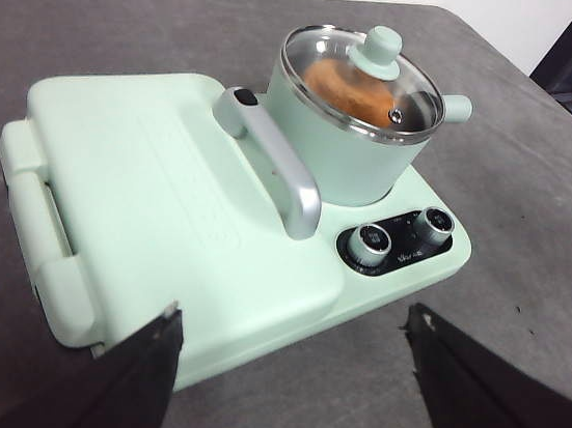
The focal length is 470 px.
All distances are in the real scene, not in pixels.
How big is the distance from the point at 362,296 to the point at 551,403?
0.973ft

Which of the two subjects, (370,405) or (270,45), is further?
(270,45)

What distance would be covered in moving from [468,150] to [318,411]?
1.552ft

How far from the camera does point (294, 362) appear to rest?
0.380 m

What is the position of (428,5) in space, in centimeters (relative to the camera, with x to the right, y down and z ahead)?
(31.0, -45.6, 102.2)

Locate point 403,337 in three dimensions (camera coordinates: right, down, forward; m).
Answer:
(0.107, 0.112, 0.429)

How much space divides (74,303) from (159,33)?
45.0 centimetres

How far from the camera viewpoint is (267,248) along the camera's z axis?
330 millimetres

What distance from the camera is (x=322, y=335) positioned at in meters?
0.404

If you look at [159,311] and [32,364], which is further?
[32,364]

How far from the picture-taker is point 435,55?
86.2 centimetres

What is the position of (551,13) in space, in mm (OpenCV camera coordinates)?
(753, -568, 1318)

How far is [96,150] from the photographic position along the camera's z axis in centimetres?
34.1

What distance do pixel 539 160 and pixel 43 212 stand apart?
27.61 inches

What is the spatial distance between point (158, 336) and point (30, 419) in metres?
0.031

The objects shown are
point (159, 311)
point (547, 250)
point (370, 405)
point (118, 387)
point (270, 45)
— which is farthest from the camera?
point (270, 45)

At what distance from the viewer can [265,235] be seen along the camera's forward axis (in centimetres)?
33.7

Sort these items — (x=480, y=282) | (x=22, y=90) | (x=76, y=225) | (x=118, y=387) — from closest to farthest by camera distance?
(x=118, y=387) → (x=76, y=225) → (x=22, y=90) → (x=480, y=282)

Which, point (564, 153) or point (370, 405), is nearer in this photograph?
point (370, 405)

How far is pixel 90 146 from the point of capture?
34.1 centimetres

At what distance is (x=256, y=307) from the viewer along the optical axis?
299mm

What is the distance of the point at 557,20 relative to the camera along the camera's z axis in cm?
136.5

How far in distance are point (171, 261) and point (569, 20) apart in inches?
61.11
